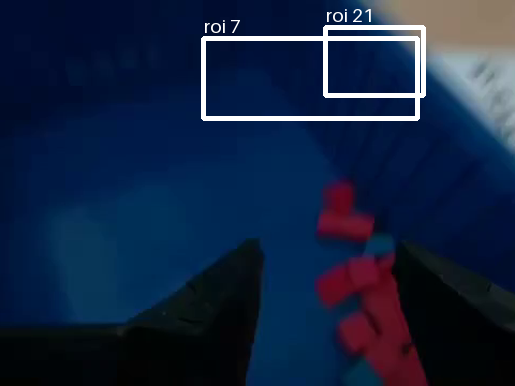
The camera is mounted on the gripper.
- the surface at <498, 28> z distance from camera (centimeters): 63.9
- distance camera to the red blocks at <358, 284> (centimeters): 35.7
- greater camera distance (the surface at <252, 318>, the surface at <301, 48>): surface at <301, 48>
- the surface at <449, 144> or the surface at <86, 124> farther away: surface at <86, 124>
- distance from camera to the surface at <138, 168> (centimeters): 45.1
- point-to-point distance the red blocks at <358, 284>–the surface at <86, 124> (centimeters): 39.4
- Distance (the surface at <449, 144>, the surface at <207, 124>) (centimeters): 31.5
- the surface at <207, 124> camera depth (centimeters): 48.7
